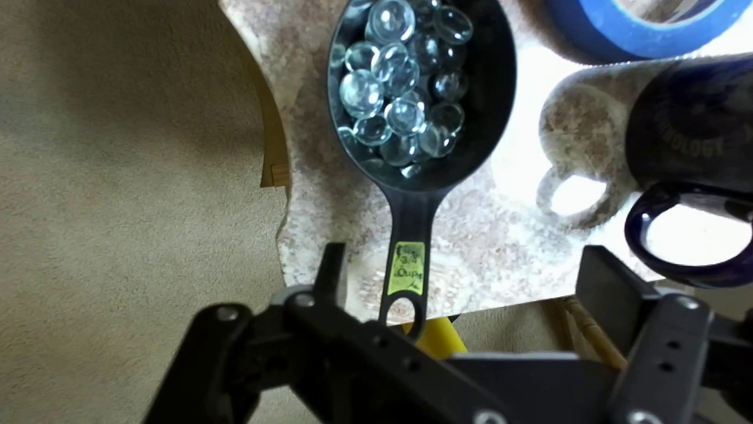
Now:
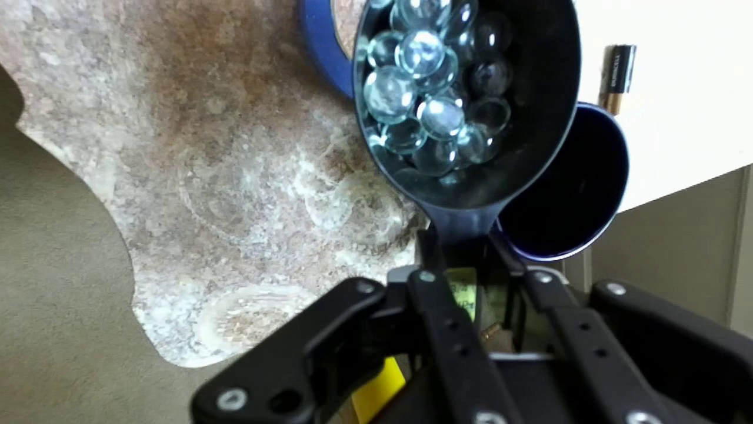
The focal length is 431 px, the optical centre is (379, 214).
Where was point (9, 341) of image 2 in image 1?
[77, 306]
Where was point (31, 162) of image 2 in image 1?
[140, 132]
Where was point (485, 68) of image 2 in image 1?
moved
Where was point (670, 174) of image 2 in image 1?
out of view
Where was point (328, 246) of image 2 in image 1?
[503, 216]
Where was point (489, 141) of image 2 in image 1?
moved
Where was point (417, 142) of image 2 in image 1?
moved
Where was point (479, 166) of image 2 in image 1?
moved
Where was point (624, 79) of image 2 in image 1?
out of view
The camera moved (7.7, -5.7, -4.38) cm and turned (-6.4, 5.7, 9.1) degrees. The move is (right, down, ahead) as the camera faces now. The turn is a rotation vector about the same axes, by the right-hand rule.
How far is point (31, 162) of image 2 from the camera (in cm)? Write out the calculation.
Same point in image 1: (140, 132)
Lens distortion: small
With the camera's turn undone = (140, 132) rotated by (6.4, -5.7, -9.1) degrees = (59, 120)
Shift in y = 120 − 162 = -42 px
Pixels from centre = 120 − 214 = -94 px
Depth = (focal length × move down − pixels from centre × move ahead) / shift = (431 × (-5.7) − (-94) × (-4.38)) / (-42) = (-2456.7 − 411.72) / (-42) = -2868.42 / (-42) = 68.3 cm
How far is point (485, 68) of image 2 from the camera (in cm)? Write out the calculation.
Same point in image 1: it moved, so can't triangulate
Depth ≈ 16.9 cm
